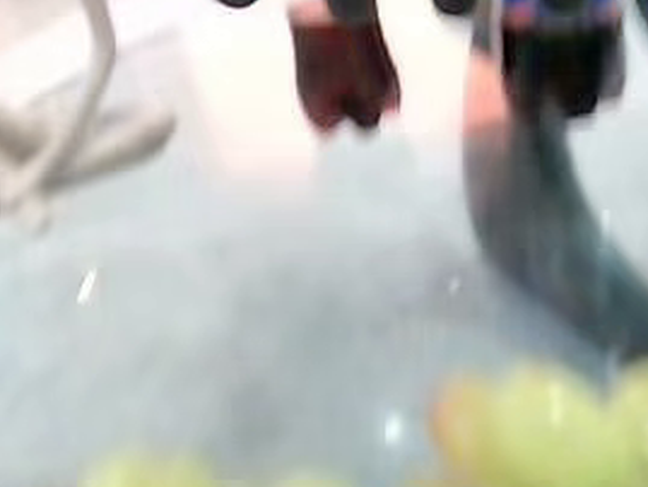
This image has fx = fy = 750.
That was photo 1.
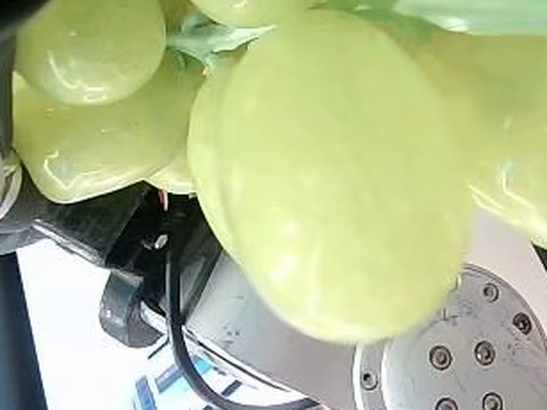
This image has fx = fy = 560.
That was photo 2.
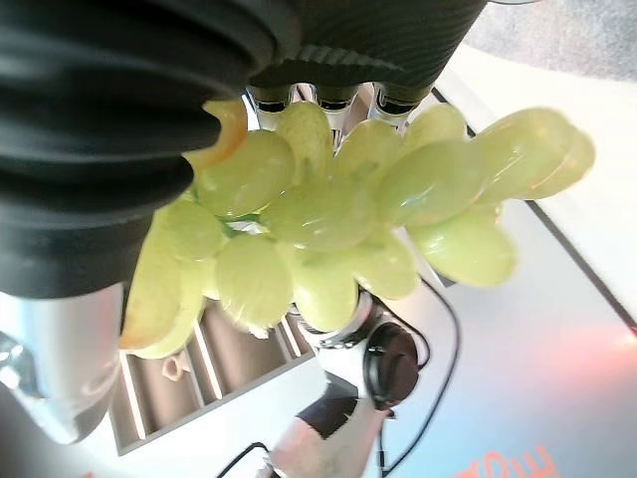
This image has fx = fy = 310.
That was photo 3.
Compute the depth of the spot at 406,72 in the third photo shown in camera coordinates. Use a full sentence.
Relative to the camera, the spot at 406,72 in the third photo shown sits at a depth of 9.0 cm.

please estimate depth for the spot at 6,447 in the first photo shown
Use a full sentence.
Measured from the camera, the spot at 6,447 in the first photo shown is 27.5 cm away.

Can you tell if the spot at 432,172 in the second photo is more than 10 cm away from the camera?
no

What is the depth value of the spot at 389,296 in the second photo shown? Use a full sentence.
In camera coordinates, the spot at 389,296 in the second photo shown has a depth of 6.7 cm.

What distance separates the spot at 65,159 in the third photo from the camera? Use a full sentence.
The z-distance from the camera to the spot at 65,159 in the third photo is 4.1 cm.

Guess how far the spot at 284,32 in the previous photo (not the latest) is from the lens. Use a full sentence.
The spot at 284,32 in the previous photo (not the latest) is at a depth of 7.1 cm.

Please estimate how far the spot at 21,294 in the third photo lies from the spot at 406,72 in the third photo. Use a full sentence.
The straight-line distance between the spot at 21,294 in the third photo and the spot at 406,72 in the third photo is 10.2 cm.

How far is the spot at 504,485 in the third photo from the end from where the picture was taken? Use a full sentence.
Measured from the camera, the spot at 504,485 in the third photo from the end is 12.7 cm away.

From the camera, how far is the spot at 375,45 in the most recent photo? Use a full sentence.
The camera sees the spot at 375,45 in the most recent photo at a depth of 7.8 cm.

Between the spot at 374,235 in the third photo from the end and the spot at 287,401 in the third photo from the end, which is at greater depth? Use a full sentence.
Between the spot at 374,235 in the third photo from the end and the spot at 287,401 in the third photo from the end, the one lying at greater depth is the spot at 374,235 in the third photo from the end.

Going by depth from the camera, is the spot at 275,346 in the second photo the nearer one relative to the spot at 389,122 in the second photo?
no

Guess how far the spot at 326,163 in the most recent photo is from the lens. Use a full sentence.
The z-distance from the camera to the spot at 326,163 in the most recent photo is 11.0 cm.

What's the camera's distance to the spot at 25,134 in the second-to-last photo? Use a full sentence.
The spot at 25,134 in the second-to-last photo lies at roughly 11.0 cm from the camera.

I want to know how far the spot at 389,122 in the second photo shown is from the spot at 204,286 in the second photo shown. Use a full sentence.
The distance of the spot at 389,122 in the second photo shown from the spot at 204,286 in the second photo shown is about 13.9 cm.

